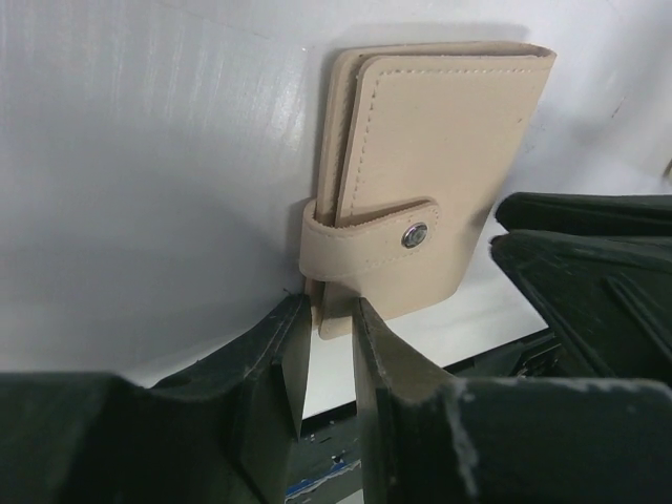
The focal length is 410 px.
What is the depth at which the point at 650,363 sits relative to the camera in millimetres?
127

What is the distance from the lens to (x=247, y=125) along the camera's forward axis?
0.343ft

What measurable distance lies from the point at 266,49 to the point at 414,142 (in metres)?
0.048

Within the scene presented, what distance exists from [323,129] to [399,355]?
0.212 ft

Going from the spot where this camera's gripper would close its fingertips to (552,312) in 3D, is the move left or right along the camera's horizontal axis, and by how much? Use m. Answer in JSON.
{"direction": "right", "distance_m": 0.079}

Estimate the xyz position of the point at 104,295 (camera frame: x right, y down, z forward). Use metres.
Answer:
(-0.064, 0.011, 0.113)

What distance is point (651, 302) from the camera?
0.122m

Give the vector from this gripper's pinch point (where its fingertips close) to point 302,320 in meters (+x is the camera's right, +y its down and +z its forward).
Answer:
(-0.006, 0.005, -0.016)

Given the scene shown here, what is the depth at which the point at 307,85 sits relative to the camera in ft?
0.349

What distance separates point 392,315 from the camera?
0.177 m

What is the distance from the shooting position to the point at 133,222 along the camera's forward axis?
10.4 centimetres

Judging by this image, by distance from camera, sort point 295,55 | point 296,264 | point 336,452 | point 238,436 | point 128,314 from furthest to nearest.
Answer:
point 336,452
point 296,264
point 128,314
point 295,55
point 238,436

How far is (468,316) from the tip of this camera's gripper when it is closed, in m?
0.140

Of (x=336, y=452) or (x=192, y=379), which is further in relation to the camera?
(x=336, y=452)

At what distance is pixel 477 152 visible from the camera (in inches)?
5.39

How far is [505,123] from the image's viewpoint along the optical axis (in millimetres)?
136

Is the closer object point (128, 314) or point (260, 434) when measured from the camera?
point (260, 434)

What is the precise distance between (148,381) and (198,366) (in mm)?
72

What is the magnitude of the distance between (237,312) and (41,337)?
0.184 ft

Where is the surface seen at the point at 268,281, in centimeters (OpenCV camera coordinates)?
(-2.3, 0.9, 14.1)

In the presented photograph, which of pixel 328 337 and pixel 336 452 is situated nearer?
pixel 328 337

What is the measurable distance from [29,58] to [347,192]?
76 mm

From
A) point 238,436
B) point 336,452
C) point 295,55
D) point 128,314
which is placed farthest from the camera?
point 336,452

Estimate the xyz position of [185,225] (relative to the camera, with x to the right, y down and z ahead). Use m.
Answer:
(-0.042, -0.008, 0.113)

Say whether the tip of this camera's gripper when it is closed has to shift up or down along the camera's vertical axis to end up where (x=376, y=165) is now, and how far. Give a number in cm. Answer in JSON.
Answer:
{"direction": "up", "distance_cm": 4.2}

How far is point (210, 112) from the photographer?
3.86 inches

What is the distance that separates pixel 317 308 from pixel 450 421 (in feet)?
0.398
